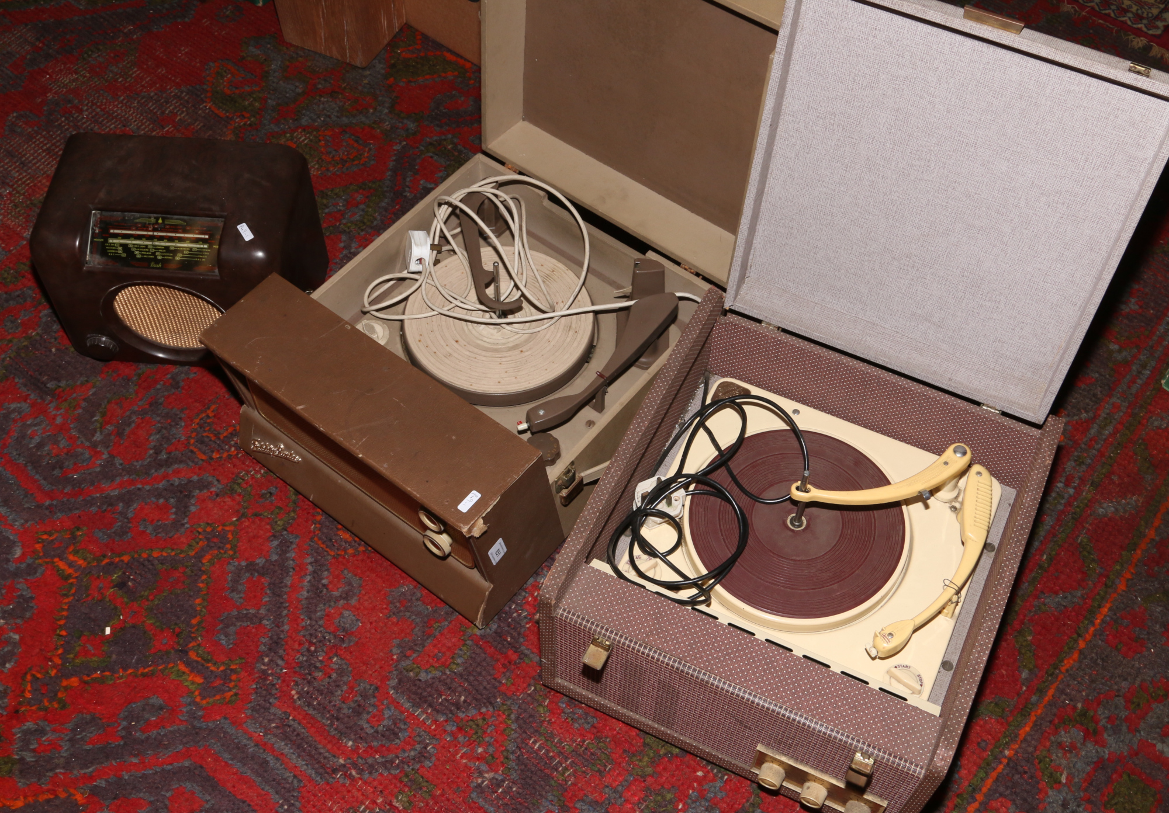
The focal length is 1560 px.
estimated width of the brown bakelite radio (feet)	1
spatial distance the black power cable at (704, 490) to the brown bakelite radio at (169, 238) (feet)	2
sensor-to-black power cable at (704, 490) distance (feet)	5
